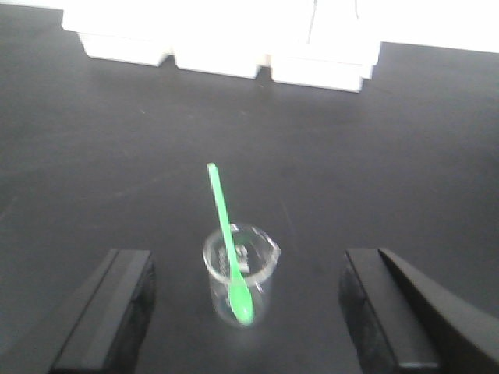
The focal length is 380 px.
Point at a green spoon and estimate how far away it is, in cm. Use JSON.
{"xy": [239, 295], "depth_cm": 25.5}
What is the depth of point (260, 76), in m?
0.592
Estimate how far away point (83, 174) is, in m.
0.413
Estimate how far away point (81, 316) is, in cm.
8.2
